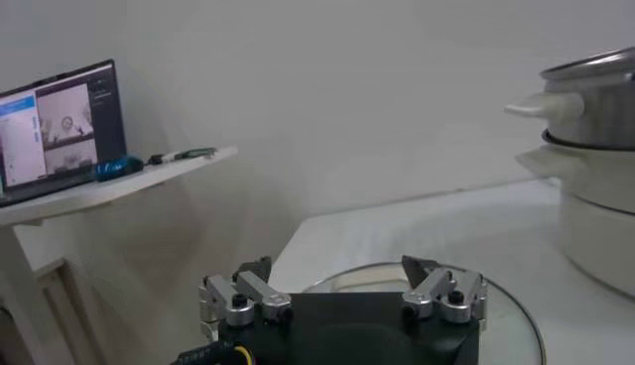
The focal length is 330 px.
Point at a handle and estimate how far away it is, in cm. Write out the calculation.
Pixel: (559, 106)
Edges: (507, 105), (583, 108)
Size in the image = √((583 − 507)² + (108 − 105)²) = 76 px
Real size ≈ 7.5 cm
Depth = focal length × real size ÷ size in the image = 330 × 7.5 ÷ 76 = 32.6 cm
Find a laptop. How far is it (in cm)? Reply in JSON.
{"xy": [61, 113], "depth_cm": 74.7}
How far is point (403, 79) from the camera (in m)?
0.671
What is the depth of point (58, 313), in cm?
102.2
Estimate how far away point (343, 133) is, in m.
0.727
